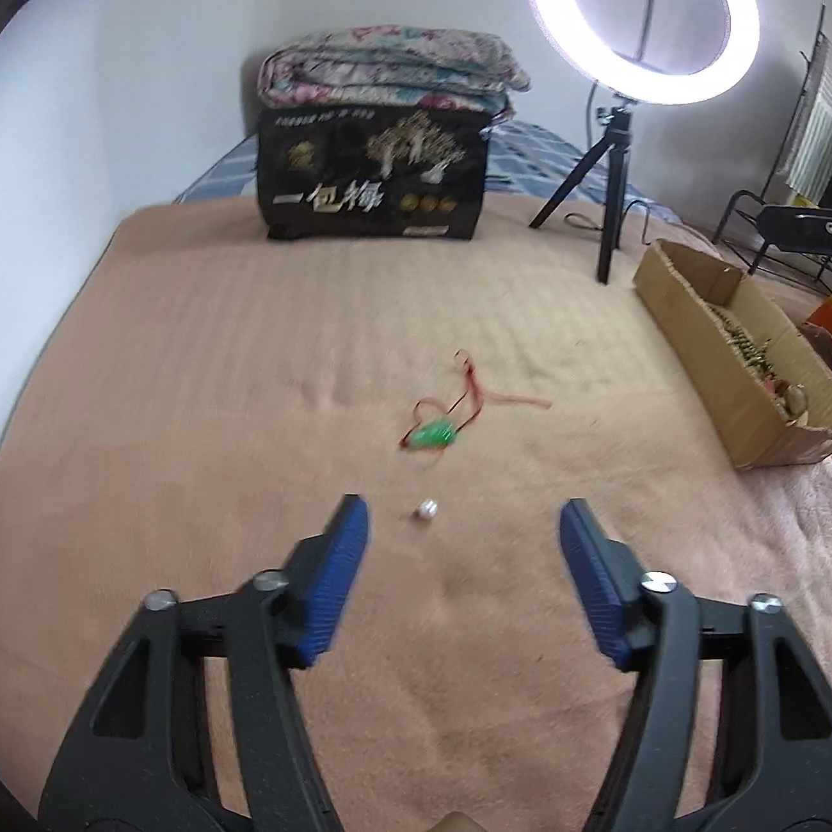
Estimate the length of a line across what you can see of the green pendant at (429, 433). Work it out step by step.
Actual span ≈ 2.7 cm
Edge pixels: (410, 435), (456, 432)
Apparent span = √((456 - 410)² + (435 - 432)²) = 46 px
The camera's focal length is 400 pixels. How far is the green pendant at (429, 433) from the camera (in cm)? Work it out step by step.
Distance from the camera = focal length × actual span / apparent span = 400 × 2.7 / 46 = 23.5 cm
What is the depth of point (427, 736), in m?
0.129
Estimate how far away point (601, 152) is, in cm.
36.1
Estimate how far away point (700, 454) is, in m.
0.258
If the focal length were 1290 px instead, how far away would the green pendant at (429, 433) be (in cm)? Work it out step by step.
Distance from the camera = focal length × actual span / apparent span = 1290 × 2.7 / 46 = 75.7 cm
